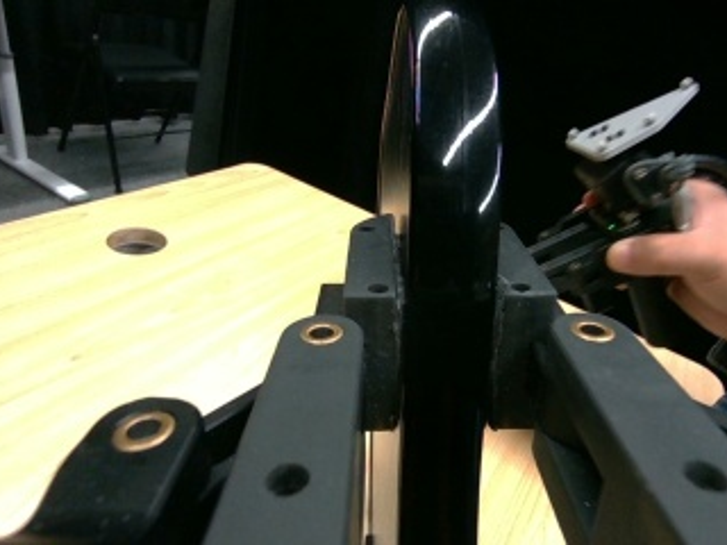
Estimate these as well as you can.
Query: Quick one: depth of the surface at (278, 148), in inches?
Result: About 58.1 in.
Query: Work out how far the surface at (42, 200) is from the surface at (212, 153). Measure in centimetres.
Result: My estimate is 59.6 cm.
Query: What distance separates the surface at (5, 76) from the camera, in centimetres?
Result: Estimated at 164.0 cm.
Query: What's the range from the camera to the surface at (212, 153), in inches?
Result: Depth: 62.0 in.
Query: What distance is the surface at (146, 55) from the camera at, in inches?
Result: Roughly 75.6 in from the viewpoint.
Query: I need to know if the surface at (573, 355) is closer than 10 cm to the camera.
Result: Yes.
